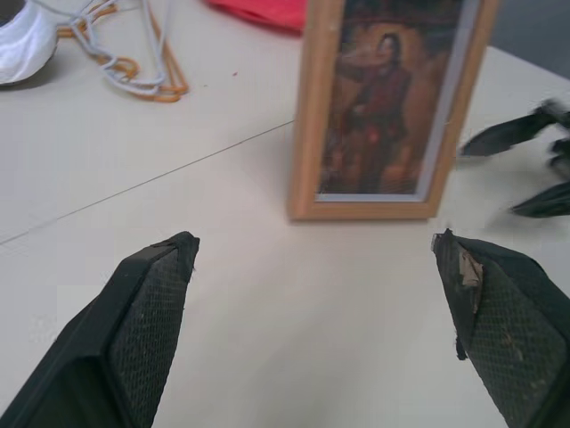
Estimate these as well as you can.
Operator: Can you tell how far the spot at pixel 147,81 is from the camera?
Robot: 345 millimeters.
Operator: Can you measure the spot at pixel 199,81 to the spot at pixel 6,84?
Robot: 170 millimeters.
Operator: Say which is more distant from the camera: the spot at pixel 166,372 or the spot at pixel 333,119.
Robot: The spot at pixel 333,119.
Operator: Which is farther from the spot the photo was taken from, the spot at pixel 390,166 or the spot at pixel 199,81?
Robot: The spot at pixel 199,81.
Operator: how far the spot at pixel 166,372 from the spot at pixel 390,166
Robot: 210 millimeters.
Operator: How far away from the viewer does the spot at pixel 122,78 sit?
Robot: 343 millimeters.
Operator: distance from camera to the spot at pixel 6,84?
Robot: 308 millimeters.
